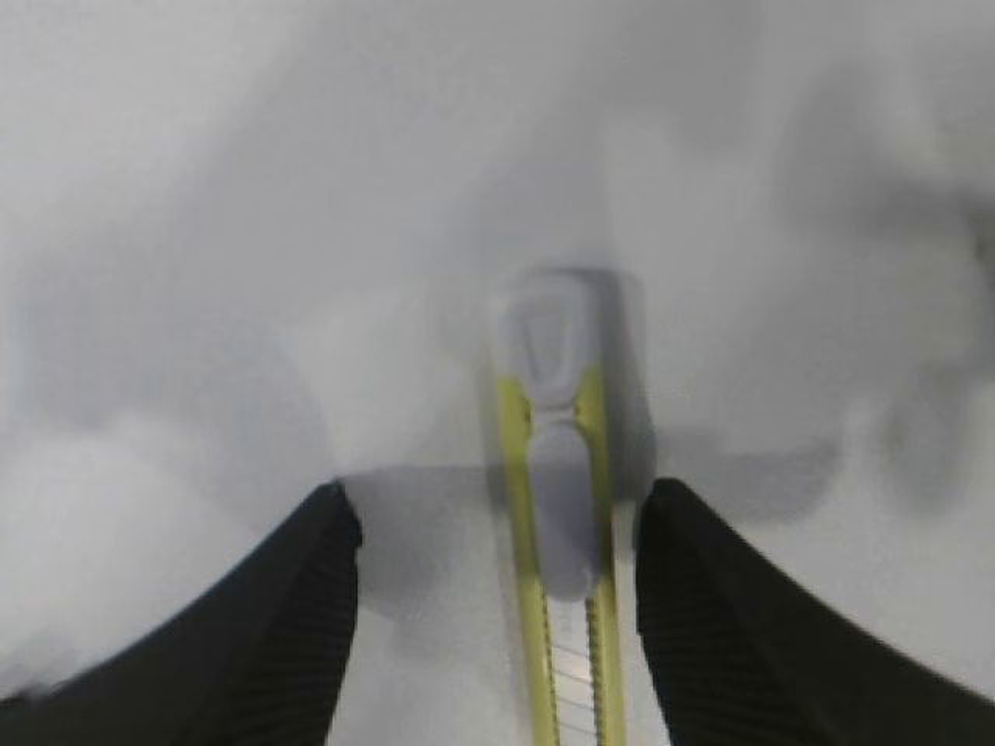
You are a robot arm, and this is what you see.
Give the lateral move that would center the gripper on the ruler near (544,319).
right 7 mm
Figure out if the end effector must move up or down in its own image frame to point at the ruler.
up
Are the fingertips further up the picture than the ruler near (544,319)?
no
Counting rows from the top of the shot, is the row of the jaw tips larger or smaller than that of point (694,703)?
smaller
